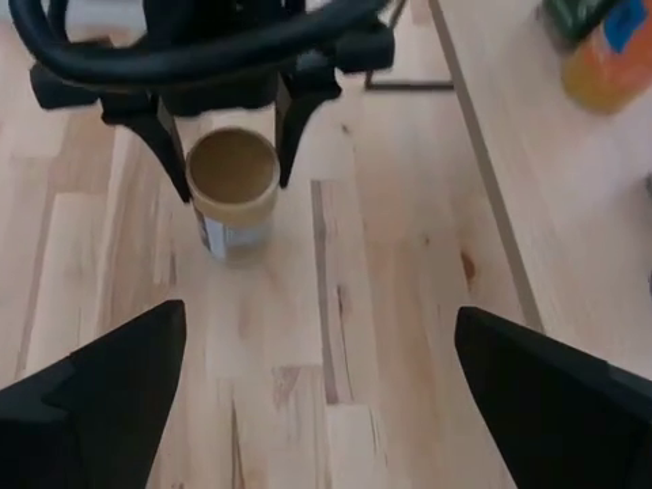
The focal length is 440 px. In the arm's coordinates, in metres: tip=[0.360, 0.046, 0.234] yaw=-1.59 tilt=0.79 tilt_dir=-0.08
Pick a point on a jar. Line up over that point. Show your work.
Jar: at (230, 184)
Going straight down, the gripper lands at: (275, 407)
Gap right in the picture ≈ -0.035 m
Gap up in the picture ≈ 0.122 m
Picture right, in the arm's axes = (cos(yaw), sin(yaw)) = (cos(-1.59), sin(-1.59)) = (-0.019, -1.000)
Picture up, in the arm's axes = (-sin(yaw), cos(yaw)) = (1.000, -0.019)
Move = gap right × picture right + gap up × picture up = -0.035 × (-0.019, -1.000) + 0.122 × (1.000, -0.019) = (0.123, 0.033) m
Goal = tip + move = (0.360, 0.046) + (0.123, 0.033) = (0.483, 0.079) m
Distance to move = √(0.123² + 0.033²) = 0.127 m
Already lined up (within 0.02 m)? 0.127 ≥ 0.02, so no
